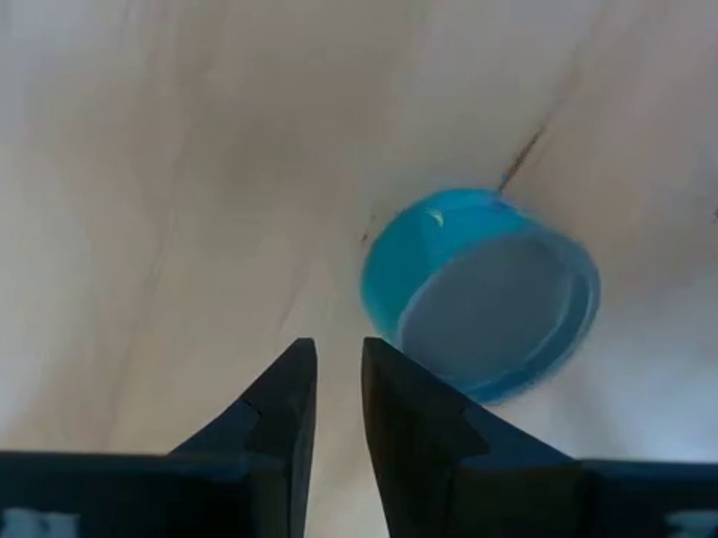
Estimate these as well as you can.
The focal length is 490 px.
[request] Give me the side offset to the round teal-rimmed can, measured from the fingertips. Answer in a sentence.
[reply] Seen from the wrist camera, the round teal-rimmed can is offset from the fingertips by 1.7 inches right.
